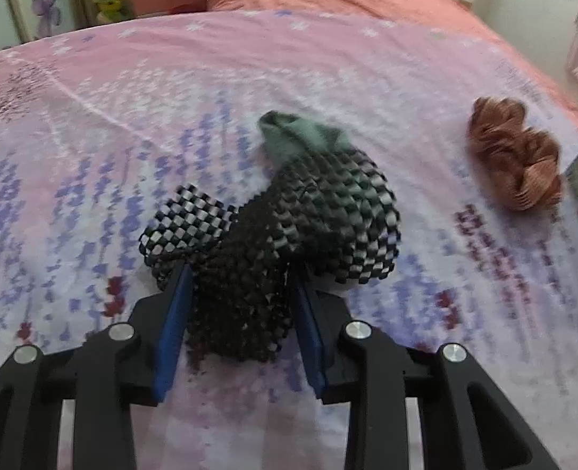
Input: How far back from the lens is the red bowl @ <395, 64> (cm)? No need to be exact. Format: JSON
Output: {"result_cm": null}
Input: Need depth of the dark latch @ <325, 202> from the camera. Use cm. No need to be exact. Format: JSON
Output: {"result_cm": null}
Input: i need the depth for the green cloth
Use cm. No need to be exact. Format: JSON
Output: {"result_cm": 16}
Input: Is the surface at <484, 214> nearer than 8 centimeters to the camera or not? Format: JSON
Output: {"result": false}
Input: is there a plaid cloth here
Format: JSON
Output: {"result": true}
